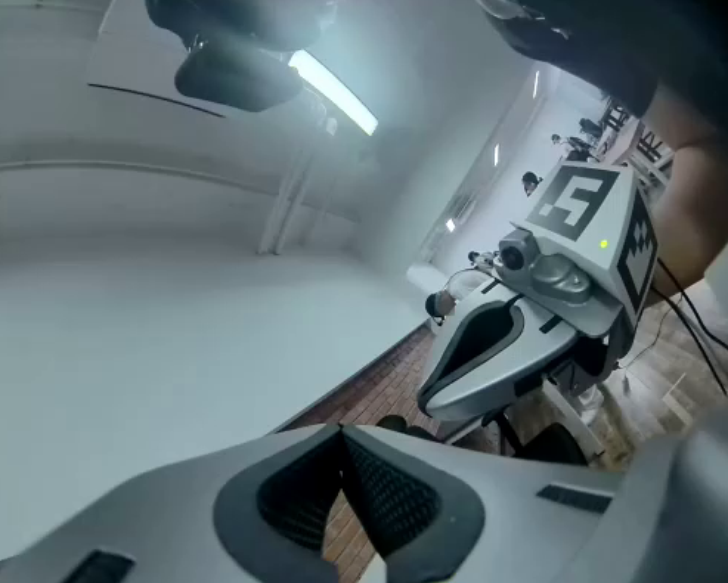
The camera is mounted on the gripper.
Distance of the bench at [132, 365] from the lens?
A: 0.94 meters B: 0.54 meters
B: 0.54 meters
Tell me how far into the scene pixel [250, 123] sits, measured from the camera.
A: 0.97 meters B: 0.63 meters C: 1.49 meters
C: 1.49 meters
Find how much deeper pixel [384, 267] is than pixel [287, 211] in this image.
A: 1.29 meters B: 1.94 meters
A: 1.29 meters
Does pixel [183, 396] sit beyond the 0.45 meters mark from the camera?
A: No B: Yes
B: Yes
